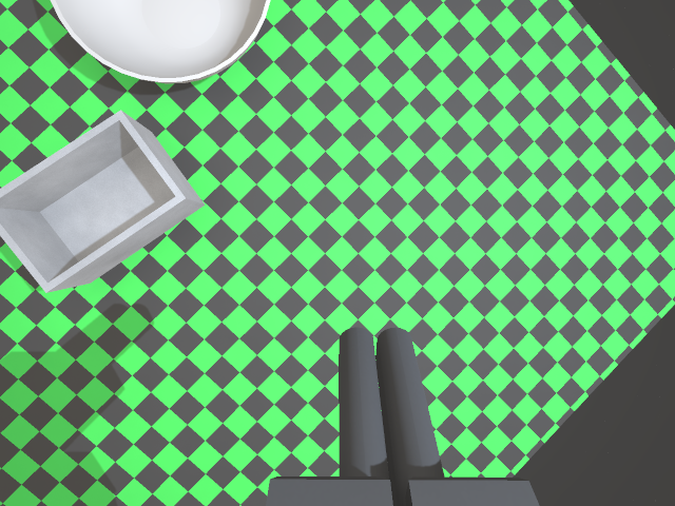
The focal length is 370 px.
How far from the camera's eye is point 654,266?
1.213ft

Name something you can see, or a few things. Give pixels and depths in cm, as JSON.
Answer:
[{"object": "bin", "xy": [94, 203], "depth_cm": 31.0}]

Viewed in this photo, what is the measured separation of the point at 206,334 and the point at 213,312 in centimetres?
2.1

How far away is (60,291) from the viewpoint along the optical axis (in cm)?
31.3

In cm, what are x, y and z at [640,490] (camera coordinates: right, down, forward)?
(87.8, 68.9, 107.7)

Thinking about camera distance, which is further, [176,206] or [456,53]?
[456,53]

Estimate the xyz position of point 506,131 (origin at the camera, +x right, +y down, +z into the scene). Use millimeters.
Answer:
(158, -114, 348)

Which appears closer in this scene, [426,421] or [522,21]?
[426,421]

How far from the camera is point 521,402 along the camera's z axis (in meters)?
0.361

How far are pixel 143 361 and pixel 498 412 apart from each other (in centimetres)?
33.1

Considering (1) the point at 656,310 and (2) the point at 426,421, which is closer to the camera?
(2) the point at 426,421

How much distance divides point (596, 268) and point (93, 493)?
1.658 feet

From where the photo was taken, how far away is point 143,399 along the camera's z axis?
1.063 feet

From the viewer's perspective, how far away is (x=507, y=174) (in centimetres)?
35.0

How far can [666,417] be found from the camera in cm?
107.6

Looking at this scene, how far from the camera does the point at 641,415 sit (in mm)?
1068

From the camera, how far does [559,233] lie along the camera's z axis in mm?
358

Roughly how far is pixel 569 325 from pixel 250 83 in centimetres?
37.4
